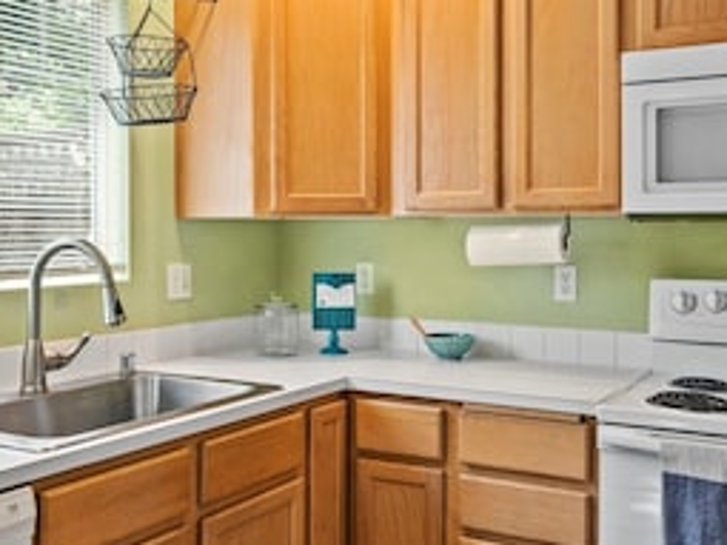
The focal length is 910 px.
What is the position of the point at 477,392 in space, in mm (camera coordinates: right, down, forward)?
(290, 306, 2396)

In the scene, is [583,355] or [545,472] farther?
[583,355]

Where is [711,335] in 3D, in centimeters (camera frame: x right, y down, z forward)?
(97, 17, 263)

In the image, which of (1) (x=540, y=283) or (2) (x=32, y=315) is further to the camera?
(1) (x=540, y=283)

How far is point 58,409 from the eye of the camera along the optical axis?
2266mm

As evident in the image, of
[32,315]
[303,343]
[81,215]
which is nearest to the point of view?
[32,315]

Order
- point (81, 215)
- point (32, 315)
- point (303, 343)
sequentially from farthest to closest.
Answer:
1. point (303, 343)
2. point (81, 215)
3. point (32, 315)

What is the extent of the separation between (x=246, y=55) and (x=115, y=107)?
1.39 feet

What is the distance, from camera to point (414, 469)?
2.49 m

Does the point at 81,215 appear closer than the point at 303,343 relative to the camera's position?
Yes

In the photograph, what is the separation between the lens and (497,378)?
256 centimetres

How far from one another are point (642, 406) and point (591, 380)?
1.16ft

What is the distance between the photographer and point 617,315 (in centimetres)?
283

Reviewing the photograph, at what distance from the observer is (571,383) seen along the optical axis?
2491 mm

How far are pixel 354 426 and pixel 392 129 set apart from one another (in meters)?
0.95

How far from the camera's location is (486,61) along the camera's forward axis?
2680 mm

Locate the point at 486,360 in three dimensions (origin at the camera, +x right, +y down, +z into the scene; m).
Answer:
(0.38, 0.28, 2.95)

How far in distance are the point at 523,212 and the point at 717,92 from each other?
2.06ft

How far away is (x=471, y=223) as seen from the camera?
305cm

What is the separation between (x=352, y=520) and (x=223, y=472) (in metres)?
0.62

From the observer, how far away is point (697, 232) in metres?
2.72

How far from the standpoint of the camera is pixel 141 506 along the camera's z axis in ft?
6.03

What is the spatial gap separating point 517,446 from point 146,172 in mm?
1379
